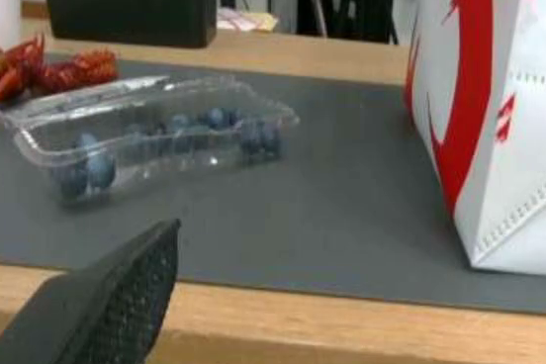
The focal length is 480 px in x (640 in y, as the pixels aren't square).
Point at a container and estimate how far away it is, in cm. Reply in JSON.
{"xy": [163, 113], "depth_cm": 44.4}
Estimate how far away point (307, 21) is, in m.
2.77
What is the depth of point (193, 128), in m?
0.41
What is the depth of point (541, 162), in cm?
28.3
